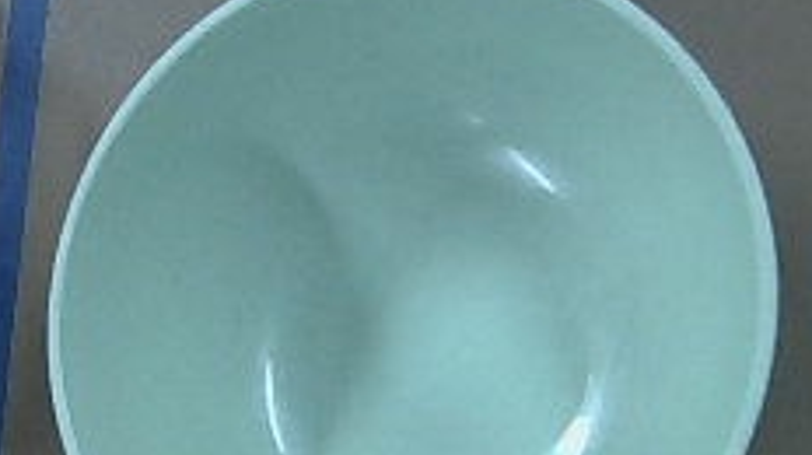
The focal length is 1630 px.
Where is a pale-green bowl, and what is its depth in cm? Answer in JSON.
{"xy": [418, 299], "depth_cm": 34.3}
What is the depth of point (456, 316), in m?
0.34
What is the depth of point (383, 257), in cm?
34.4
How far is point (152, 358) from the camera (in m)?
0.32
